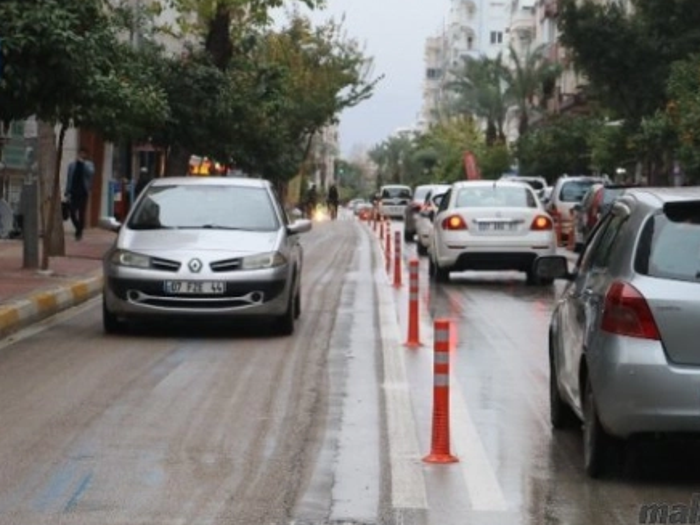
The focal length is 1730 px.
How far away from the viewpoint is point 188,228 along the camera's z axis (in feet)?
58.0

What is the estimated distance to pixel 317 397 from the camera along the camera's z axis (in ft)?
40.8

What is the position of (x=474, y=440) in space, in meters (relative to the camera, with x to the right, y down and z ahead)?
(0.75, 1.07, 10.40)

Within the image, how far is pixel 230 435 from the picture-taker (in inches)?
415

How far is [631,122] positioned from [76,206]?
19164 mm

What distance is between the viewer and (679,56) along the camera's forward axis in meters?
47.5

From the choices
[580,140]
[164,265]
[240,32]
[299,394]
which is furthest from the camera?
[580,140]

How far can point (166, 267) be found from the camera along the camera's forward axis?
1673 centimetres

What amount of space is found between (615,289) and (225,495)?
223 cm

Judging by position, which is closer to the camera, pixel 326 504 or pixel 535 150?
pixel 326 504

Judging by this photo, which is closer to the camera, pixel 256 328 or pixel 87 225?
pixel 256 328

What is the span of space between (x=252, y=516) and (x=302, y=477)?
1.08m

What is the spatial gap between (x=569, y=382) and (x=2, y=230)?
28887 millimetres

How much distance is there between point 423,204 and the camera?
39986 mm

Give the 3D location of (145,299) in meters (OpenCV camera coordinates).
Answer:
(-1.96, 0.35, 16.70)

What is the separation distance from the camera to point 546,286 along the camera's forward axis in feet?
84.8

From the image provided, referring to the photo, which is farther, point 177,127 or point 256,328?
point 177,127

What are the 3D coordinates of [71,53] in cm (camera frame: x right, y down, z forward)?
(-280, -210, 1749)

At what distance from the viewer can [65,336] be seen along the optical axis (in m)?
17.1

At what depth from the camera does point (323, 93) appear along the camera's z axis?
73592 millimetres

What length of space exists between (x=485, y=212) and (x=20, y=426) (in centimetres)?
1616

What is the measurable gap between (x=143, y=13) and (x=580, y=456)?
31.6 metres

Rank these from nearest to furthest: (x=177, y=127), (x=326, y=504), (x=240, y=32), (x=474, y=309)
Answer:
(x=326, y=504) → (x=474, y=309) → (x=177, y=127) → (x=240, y=32)
